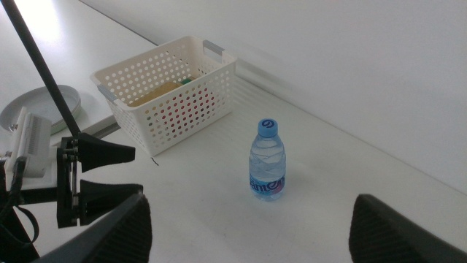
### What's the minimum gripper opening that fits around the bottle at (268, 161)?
6.0 centimetres.

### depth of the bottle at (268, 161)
52.8 centimetres.

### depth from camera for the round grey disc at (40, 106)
79.8 centimetres.

